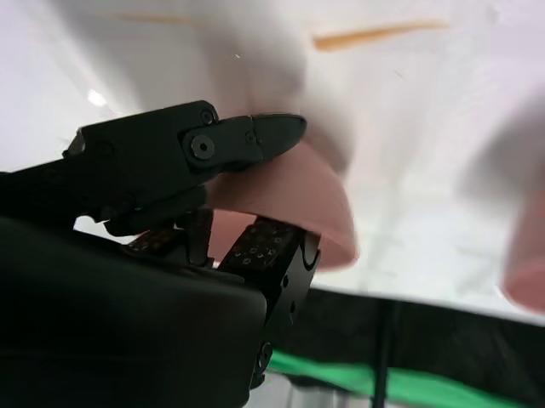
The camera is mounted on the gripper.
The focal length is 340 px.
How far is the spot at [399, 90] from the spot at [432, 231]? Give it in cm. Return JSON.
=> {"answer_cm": 13.8}
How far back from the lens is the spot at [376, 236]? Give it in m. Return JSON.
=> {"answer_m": 0.268}
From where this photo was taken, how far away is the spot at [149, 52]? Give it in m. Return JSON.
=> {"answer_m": 0.142}
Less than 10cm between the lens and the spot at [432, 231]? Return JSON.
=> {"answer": false}
